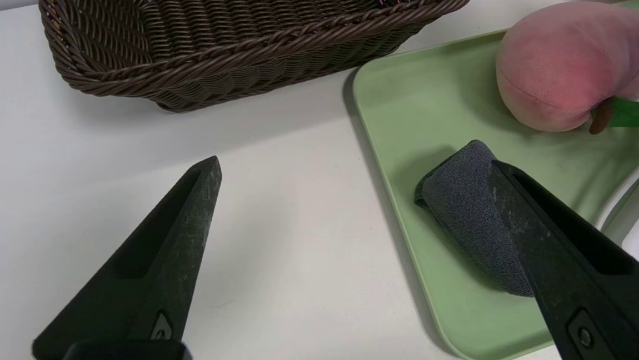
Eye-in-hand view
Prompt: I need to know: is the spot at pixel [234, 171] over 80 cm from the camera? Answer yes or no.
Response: No

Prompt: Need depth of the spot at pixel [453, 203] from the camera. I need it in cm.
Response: Approx. 25.6 cm

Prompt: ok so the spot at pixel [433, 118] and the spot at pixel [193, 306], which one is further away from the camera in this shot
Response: The spot at pixel [433, 118]

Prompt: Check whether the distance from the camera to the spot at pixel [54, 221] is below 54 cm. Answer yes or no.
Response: Yes

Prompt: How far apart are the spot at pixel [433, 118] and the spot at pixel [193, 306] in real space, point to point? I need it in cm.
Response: Approx. 25.8 cm

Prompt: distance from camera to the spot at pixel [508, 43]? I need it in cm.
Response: Approx. 29.4 cm

